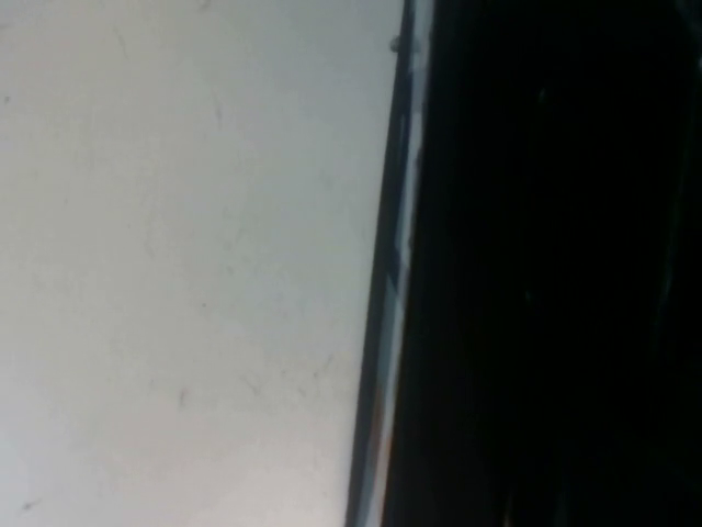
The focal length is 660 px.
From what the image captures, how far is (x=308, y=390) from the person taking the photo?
6.18 inches

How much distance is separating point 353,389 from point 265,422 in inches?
0.88

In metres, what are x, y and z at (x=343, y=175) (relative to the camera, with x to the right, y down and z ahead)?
(-0.001, -0.023, 0.147)

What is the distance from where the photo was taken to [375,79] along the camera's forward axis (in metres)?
0.14

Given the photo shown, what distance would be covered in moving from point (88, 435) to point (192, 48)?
0.09 m

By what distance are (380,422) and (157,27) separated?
0.313ft

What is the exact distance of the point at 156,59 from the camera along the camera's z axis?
0.464ft

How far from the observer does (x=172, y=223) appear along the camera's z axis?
0.15 meters

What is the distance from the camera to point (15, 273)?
0.486ft

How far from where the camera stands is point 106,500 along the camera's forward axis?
0.16 metres

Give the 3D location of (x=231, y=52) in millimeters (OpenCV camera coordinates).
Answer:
(-25, -48, 142)

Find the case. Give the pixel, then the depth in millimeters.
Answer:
[548, 276], 136 millimeters

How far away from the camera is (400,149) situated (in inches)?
5.40

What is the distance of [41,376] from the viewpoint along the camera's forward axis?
0.15 meters
